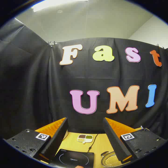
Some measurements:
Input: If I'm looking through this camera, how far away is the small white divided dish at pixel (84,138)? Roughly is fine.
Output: 57 cm or so.
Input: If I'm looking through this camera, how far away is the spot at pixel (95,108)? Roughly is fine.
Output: 68 cm or so.
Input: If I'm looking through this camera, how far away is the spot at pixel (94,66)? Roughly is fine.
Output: 75 cm or so.
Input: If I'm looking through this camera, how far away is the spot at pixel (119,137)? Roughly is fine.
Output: 7 cm or so.
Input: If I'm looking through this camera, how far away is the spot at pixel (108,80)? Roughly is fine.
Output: 69 cm or so.
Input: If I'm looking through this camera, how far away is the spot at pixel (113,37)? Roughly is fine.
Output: 170 cm or so.
